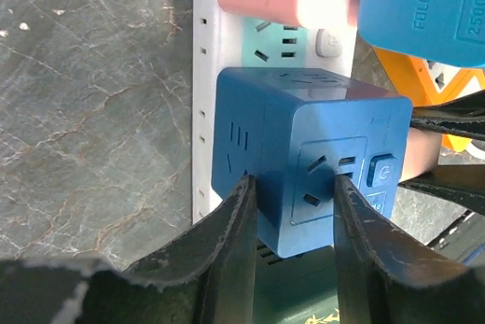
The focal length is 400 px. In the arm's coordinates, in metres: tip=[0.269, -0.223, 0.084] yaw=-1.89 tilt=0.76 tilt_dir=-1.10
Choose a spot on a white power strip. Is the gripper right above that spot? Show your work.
White power strip: at (216, 24)
Spot straight below the gripper: (295, 183)
Error right in the image: about -0.007 m
Error up in the image: about 0.053 m
Image right, in the arm's axes = (cos(yaw), sin(yaw)) = (cos(-1.89), sin(-1.89)) = (-0.314, -0.949)
Image up, in the arm's axes = (-sin(yaw), cos(yaw)) = (0.949, -0.314)
Move = error right * image right + error up * image up = -0.007 * (-0.314, -0.949) + 0.053 * (0.949, -0.314) = (0.052, -0.010) m
Goal = tip + move = (0.269, -0.223) + (0.052, -0.010) = (0.321, -0.233) m
Distance to move = sqrt(0.052^2 + (-0.010)^2) = 0.053 m
Lined up (within 0.02 m)? 0.053 >= 0.02, so no
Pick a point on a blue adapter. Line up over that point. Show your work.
Blue adapter: at (310, 124)
Spot straight below the gripper: (295, 183)
Error right in the image: about -0.001 m
Error up in the image: about 0.026 m
Image right, in the arm's axes = (cos(yaw), sin(yaw)) = (cos(-1.89), sin(-1.89)) = (-0.314, -0.949)
Image up, in the arm's axes = (-sin(yaw), cos(yaw)) = (0.949, -0.314)
Move = error right * image right + error up * image up = -0.001 * (-0.314, -0.949) + 0.026 * (0.949, -0.314) = (0.025, -0.007) m
Goal = tip + move = (0.269, -0.223) + (0.025, -0.007) = (0.294, -0.230) m
Distance to move = sqrt(0.025^2 + (-0.007)^2) = 0.026 m
Lined up to begin with (within 0.02 m)? 0.026 >= 0.02, so no
